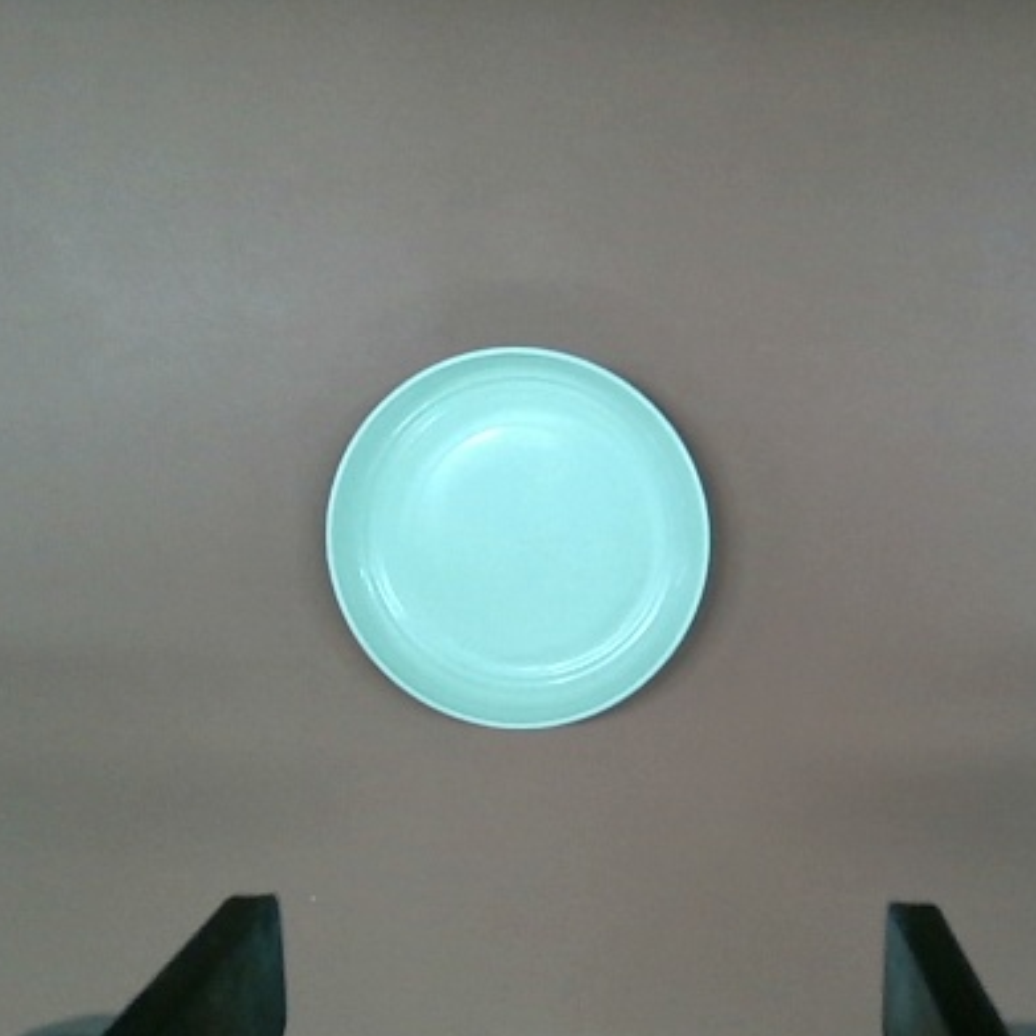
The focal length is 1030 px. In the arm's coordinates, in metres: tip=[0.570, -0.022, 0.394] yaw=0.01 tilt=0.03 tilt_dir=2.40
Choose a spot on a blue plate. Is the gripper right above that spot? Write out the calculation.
Blue plate: pixel (515, 520)
Spot straight below the gripper: (650, 596)
Offset right in the image: about -0.072 m
Offset up in the image: about 0.042 m
Image right, in the arm's axes = (cos(yaw), sin(yaw)) = (cos(0.01), sin(0.01)) = (1.000, 0.010)
Image up, in the arm's axes = (-sin(yaw), cos(yaw)) = (-0.010, 1.000)
Move = offset right * image right + offset up * image up = -0.072 * (1.000, 0.010) + 0.042 * (-0.010, 1.000) = (-0.072, 0.041) m
New position = tip + move = (0.570, -0.022) + (-0.072, 0.041) = (0.498, 0.019) m
Length of the move = sqrt((-0.072)^2 + 0.041^2) = 0.083 m
Lined up (within 0.02 m)? 0.083 >= 0.02, so no
